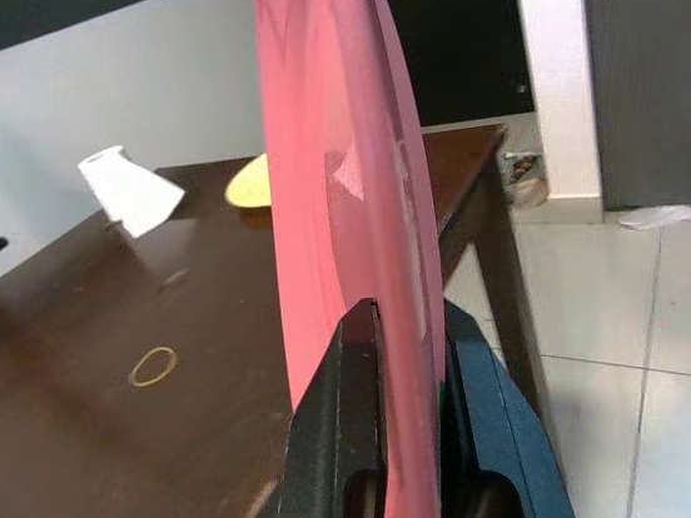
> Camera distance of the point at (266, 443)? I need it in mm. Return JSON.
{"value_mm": 300}
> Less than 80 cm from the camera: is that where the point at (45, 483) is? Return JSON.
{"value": true}
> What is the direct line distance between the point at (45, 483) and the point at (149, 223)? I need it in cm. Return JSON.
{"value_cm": 41.6}
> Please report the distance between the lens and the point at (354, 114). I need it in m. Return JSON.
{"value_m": 0.069}
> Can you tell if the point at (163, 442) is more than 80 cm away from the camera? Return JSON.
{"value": false}
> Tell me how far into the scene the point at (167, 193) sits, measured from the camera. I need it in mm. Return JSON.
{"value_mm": 713}
